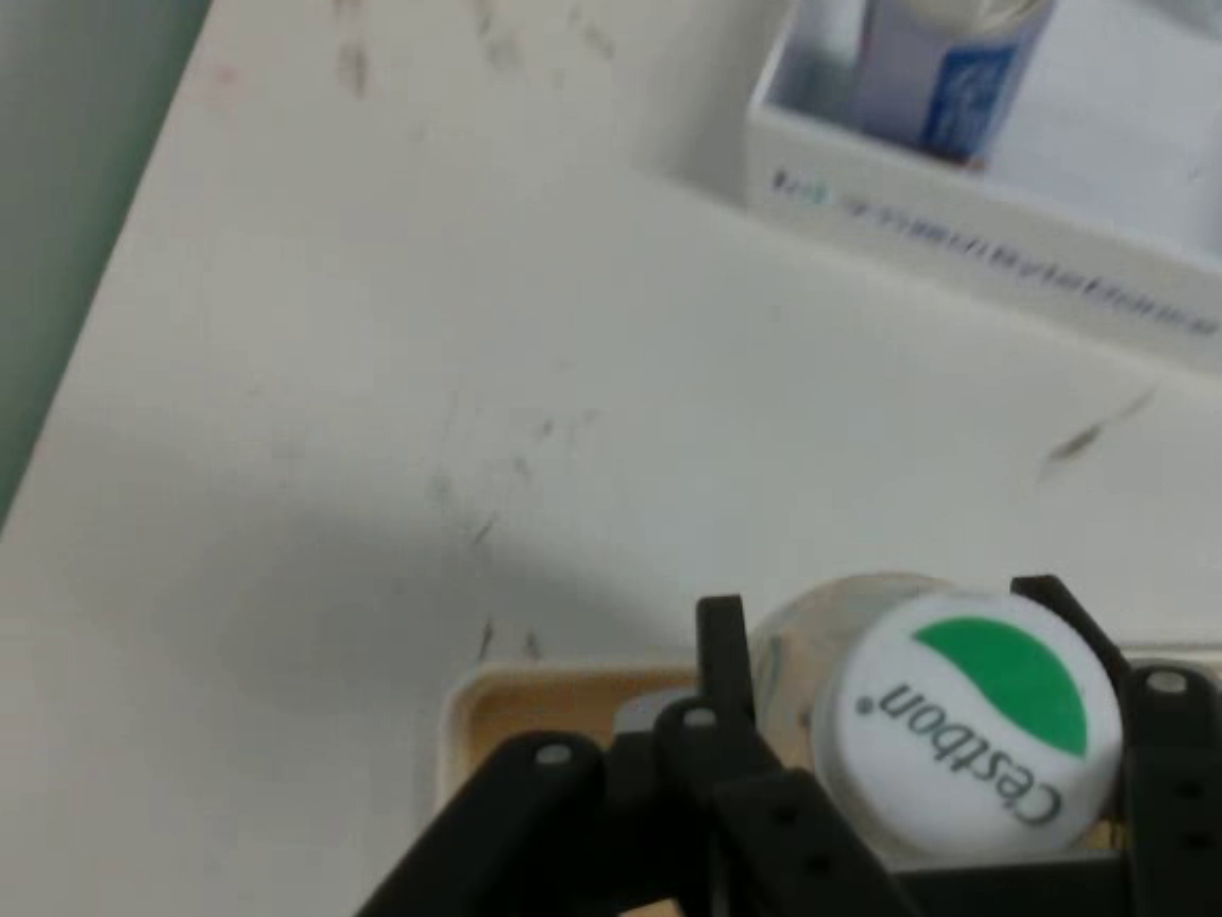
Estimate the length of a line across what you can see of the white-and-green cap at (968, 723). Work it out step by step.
Physical size ≈ 3.4 cm
Edges: (814, 730), (1119, 717)
Size in pixels = √((1119 − 814)² + (730 − 717)²) = 305 px
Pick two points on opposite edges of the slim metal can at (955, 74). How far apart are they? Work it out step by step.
Physical size ≈ 4.5 cm
Edges: (860, 61), (1018, 83)
Size in pixels = √((1018 − 860)² + (83 − 61)²) = 160 px
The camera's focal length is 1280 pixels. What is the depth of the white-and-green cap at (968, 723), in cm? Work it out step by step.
Distance from the camera = focal length × physical size / size in pixels = 1280 × 3.4 / 305 = 14.3 cm
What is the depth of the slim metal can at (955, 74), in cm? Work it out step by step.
Distance from the camera = focal length × physical size / size in pixels = 1280 × 4.5 / 160 = 36.0 cm
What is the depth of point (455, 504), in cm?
45.8
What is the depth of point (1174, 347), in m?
0.44
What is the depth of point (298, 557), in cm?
45.7
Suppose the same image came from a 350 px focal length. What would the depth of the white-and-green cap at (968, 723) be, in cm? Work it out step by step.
Distance from the camera = focal length × physical size / size in pixels = 350 × 3.4 / 305 = 3.9 cm
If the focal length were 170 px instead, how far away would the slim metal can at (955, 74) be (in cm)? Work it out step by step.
Distance from the camera = focal length × physical size / size in pixels = 170 × 4.5 / 160 = 4.8 cm
